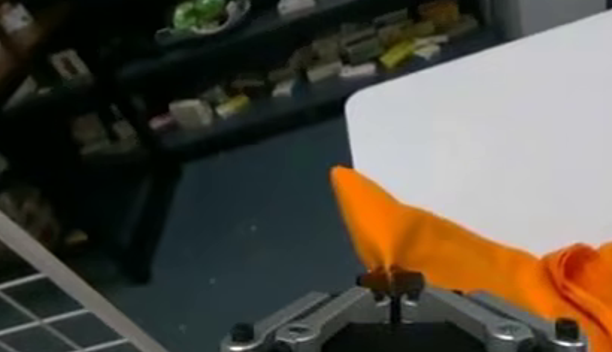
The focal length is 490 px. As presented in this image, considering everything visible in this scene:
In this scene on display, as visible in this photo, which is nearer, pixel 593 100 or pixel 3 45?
pixel 593 100

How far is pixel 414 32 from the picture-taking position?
6.064 ft

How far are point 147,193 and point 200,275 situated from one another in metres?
0.539

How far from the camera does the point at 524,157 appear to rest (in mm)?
464

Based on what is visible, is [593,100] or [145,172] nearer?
[593,100]

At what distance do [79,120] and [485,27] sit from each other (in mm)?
1749

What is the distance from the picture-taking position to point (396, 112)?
0.586 meters

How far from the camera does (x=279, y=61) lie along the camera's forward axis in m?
2.051

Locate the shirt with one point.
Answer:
(482, 263)

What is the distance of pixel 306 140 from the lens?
1.929 m

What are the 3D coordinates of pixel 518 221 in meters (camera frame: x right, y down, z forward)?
(0.189, 0.041, 0.418)

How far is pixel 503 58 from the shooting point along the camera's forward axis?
579 millimetres

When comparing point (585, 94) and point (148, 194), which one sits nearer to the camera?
point (585, 94)

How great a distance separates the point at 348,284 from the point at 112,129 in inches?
52.43

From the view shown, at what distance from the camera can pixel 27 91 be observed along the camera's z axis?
2.019 metres

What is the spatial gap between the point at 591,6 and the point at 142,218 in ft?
5.895

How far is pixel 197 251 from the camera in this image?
1.737 m

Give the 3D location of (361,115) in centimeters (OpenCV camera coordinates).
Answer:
(7.1, -7.6, 60.9)
